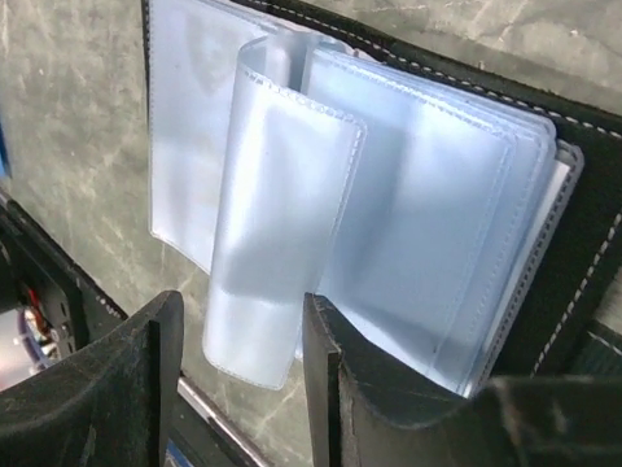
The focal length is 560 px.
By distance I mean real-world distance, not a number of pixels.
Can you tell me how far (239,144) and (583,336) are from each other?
90 mm

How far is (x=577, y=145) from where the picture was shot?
0.342 ft

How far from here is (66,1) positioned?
9.31 inches

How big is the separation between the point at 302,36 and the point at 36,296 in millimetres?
331

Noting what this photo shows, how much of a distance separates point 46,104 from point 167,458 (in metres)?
0.210

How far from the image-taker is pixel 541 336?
0.123 m

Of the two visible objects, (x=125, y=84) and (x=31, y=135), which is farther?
(x=31, y=135)

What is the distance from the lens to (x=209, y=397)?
10.45 inches

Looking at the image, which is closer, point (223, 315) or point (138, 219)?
point (223, 315)

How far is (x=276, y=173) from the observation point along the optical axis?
140 mm

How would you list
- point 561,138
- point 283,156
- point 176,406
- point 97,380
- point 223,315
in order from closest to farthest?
point 97,380 < point 561,138 < point 283,156 < point 223,315 < point 176,406

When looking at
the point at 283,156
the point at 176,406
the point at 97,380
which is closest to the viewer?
the point at 97,380

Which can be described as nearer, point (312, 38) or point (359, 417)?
point (359, 417)

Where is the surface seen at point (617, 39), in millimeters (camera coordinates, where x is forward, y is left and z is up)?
(101, -52, 33)

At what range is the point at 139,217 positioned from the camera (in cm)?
25.4

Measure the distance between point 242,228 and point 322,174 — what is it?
0.030 metres

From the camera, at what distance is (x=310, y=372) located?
0.126m

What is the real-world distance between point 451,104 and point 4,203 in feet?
1.297

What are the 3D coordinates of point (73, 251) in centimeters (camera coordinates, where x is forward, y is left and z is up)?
(33.6, 14.7, -1.1)

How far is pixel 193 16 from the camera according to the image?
0.159 meters

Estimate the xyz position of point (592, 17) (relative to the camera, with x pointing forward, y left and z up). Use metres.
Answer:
(0.102, -0.049, 0.038)

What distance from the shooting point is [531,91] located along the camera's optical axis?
109 millimetres

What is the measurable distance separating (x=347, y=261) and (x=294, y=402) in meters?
0.086
